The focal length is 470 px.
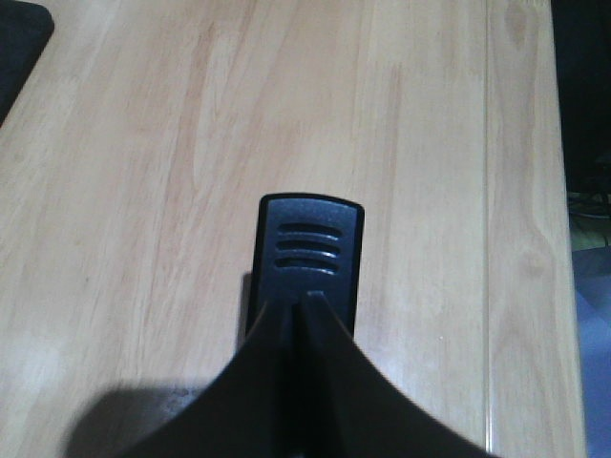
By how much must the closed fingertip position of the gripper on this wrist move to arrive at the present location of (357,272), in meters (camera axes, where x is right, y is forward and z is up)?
(0.018, 0.013, 0.012)

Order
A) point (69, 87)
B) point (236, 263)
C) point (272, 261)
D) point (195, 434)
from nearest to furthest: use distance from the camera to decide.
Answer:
1. point (195, 434)
2. point (272, 261)
3. point (236, 263)
4. point (69, 87)

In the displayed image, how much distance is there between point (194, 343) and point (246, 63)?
159 millimetres

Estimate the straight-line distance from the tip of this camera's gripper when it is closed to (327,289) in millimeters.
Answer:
17

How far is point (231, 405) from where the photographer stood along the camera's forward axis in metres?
0.070

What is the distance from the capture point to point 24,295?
0.218m

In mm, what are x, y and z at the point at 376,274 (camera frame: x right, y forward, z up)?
(40, 221, -31)

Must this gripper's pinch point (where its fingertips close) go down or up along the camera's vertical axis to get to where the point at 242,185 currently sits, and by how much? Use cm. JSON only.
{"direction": "up", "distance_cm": 4.2}

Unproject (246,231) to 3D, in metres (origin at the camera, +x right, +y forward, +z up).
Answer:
(-0.022, 0.229, -0.011)

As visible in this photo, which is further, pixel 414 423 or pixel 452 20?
pixel 452 20

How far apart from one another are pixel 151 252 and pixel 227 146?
0.068m

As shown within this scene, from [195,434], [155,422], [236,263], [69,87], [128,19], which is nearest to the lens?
[195,434]

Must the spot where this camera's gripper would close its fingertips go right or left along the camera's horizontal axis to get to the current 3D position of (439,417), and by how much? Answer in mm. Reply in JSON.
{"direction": "right", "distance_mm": 61}

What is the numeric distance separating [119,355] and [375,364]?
4.36 inches

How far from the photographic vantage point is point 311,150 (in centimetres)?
24.9

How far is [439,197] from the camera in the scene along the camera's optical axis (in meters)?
0.239

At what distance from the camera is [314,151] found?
24.9 centimetres

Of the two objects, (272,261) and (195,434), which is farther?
(272,261)

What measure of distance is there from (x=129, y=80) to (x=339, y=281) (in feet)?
0.642

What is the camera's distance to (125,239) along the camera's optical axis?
227 mm

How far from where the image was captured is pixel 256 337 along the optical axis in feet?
0.303

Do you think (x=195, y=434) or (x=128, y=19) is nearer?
(x=195, y=434)

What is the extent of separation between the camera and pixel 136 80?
0.268 meters

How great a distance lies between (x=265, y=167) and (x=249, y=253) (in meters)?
0.048

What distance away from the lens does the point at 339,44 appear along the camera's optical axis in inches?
11.08

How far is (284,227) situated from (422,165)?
0.136 meters

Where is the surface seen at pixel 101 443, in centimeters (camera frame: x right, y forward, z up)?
(-7.7, 19.1, -9.5)
